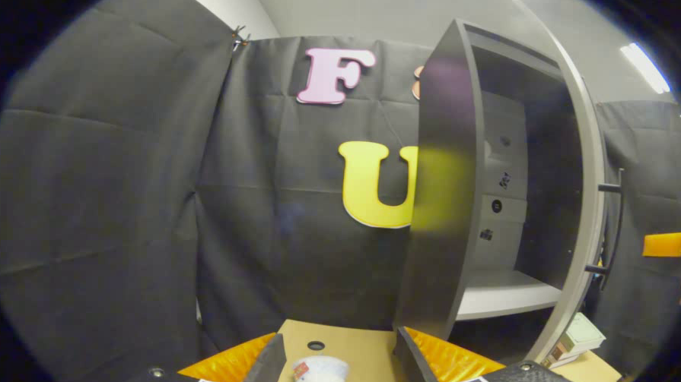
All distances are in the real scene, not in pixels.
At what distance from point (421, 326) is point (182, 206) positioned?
2.677 ft

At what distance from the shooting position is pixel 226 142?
81.9 cm

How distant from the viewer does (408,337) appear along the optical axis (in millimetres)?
118

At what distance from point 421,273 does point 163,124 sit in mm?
899

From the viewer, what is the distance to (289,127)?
0.847m

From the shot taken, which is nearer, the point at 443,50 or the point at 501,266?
the point at 443,50

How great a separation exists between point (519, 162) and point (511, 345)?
0.618 metres

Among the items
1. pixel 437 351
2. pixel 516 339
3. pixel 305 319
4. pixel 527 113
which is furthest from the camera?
pixel 305 319

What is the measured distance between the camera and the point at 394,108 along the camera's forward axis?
0.854 m

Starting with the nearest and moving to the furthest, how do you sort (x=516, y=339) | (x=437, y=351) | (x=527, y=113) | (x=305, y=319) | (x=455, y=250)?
(x=437, y=351) < (x=455, y=250) < (x=516, y=339) < (x=527, y=113) < (x=305, y=319)

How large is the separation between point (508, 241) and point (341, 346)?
0.663 metres

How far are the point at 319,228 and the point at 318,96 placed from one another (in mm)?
564

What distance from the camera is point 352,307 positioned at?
2.579 ft

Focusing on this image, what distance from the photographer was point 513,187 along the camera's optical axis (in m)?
0.608

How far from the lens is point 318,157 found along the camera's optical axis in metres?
0.827

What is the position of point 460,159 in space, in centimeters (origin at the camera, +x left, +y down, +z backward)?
(-20.4, -6.6, -37.7)

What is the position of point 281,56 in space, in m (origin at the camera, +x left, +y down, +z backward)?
(0.258, -0.685, -0.903)

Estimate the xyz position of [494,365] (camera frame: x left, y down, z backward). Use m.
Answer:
(-0.077, 0.095, -0.070)

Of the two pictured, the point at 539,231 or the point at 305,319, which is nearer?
the point at 539,231

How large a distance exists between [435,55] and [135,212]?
0.947 m

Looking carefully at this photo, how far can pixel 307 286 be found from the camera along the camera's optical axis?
799mm

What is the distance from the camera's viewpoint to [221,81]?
853 millimetres

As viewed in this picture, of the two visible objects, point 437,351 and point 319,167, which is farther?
point 319,167
